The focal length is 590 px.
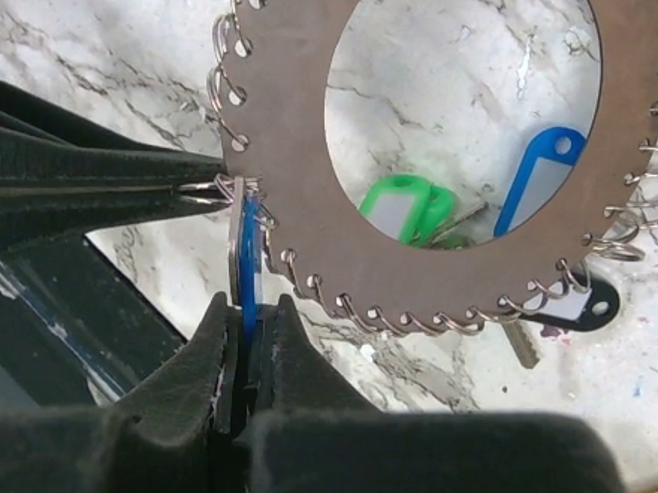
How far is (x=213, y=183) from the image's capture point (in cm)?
14.7

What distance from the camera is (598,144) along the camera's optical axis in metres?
0.184

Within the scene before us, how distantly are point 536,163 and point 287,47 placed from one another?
0.101 meters

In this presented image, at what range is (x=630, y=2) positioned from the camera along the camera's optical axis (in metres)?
0.169

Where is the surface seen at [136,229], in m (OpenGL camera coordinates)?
(-0.093, 0.008, -0.279)

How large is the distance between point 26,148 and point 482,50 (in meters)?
0.148

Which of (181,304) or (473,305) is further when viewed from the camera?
(181,304)

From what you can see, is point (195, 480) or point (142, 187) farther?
point (142, 187)

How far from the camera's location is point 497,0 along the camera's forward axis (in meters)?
0.193

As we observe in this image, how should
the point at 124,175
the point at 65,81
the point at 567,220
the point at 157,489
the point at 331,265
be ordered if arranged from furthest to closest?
the point at 65,81
the point at 567,220
the point at 331,265
the point at 124,175
the point at 157,489

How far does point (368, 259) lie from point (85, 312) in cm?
20.6

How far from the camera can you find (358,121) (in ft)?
0.732

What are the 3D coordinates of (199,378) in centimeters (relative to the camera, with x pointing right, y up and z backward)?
(-2.0, -2.0, -8.9)

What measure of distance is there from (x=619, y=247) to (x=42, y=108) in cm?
19.1

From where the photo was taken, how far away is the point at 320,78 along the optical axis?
144 millimetres

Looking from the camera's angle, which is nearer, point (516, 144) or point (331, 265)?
point (331, 265)

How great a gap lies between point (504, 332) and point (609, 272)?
1.76 inches

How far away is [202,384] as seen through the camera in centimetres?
8.7

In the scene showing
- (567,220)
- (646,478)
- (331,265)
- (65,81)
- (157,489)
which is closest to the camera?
(157,489)

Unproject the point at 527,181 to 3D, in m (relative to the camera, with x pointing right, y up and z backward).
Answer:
(0.066, 0.022, -0.200)

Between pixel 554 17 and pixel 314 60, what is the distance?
0.093 meters

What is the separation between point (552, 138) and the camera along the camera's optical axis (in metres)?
0.197

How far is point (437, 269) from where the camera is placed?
0.580 feet
